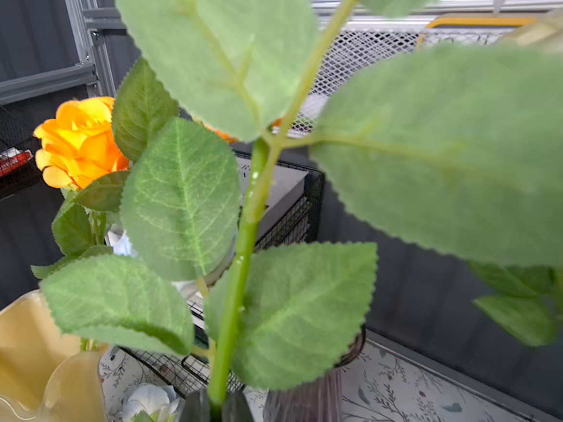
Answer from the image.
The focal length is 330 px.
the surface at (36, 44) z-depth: 54.5 cm
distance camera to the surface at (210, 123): 7.5 cm
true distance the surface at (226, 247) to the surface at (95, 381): 31.7 cm
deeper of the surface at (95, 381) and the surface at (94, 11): the surface at (94, 11)
